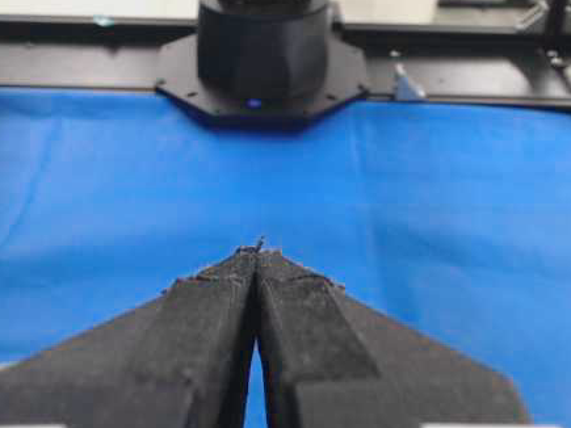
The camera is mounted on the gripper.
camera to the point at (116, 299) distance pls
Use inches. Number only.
21.7

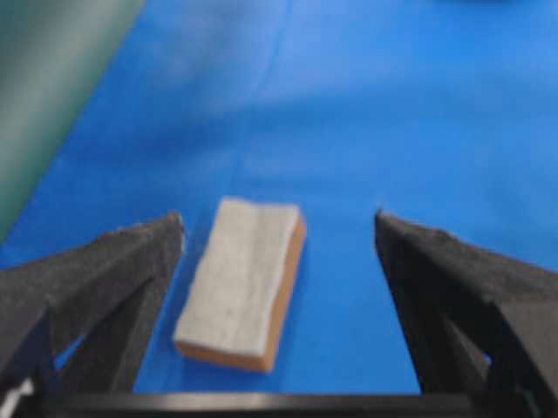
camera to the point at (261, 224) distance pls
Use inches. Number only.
13.4

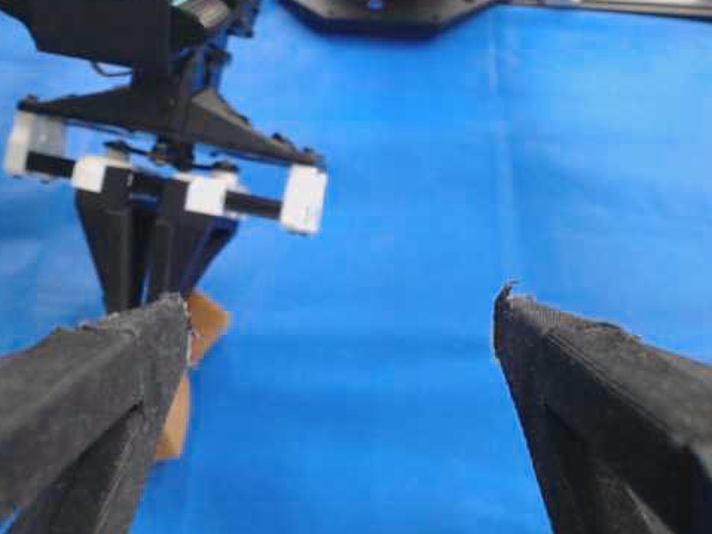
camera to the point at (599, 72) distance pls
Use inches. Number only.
27.5

